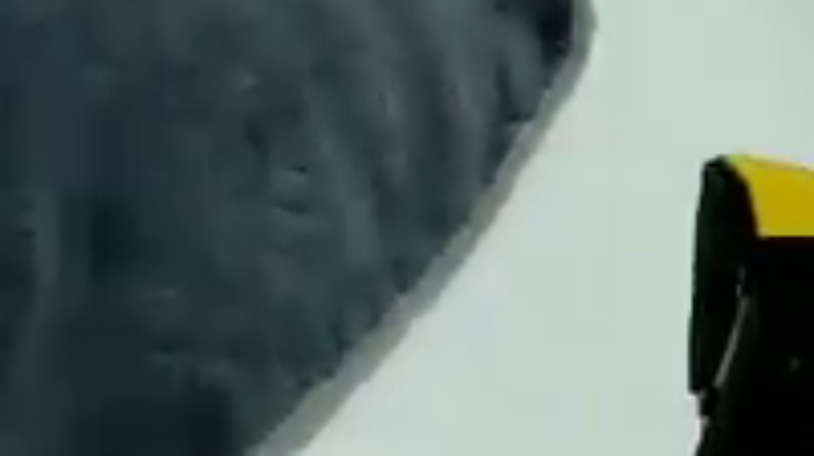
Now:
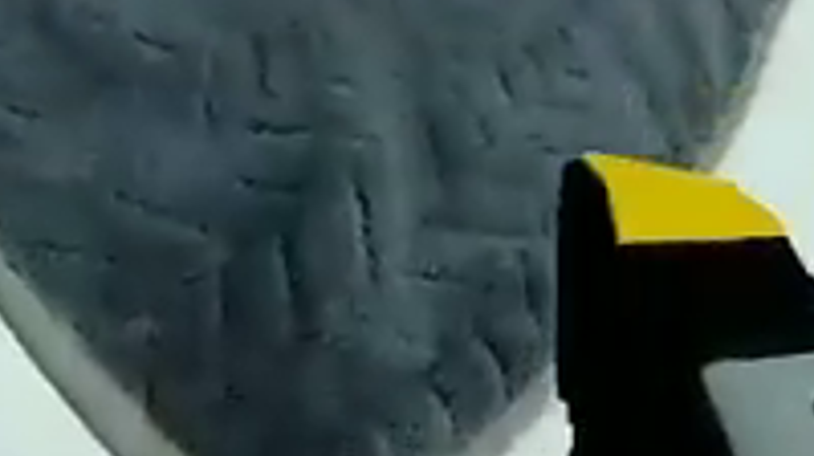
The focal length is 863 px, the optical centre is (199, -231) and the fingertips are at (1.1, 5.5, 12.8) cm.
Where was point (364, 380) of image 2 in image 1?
out of view
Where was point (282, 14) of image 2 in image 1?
out of view
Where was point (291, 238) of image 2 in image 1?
out of view
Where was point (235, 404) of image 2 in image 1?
out of view
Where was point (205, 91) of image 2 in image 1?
out of view
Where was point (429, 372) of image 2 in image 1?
out of view
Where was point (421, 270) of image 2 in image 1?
[58, 379]
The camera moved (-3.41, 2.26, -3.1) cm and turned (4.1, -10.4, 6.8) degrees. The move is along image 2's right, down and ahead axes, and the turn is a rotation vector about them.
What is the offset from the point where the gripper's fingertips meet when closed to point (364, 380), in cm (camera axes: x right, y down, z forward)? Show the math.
In image 1: out of view, so can't triangulate
Estimated depth ≈ 13.3 cm
Right of the camera ≈ 3.2 cm
Down from the camera ≈ 11.7 cm
From the fingertips = (right, down, depth) - fingertips = (3.2, 11.7, 13.3) - (1.1, 5.5, 12.8) = (2.1, 6.2, 0.5) cm
Between the fingers? no
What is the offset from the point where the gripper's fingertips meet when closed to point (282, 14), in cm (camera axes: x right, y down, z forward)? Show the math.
In image 1: out of view, so can't triangulate
Estimated depth ≈ 21.2 cm
Right of the camera ≈ 2.1 cm
Down from the camera ≈ 6.2 cm
From the fingertips = (right, down, depth) - fingertips = (2.1, 6.2, 21.2) - (1.1, 5.5, 12.8) = (1.0, 0.7, 8.4) cm
Between the fingers? no
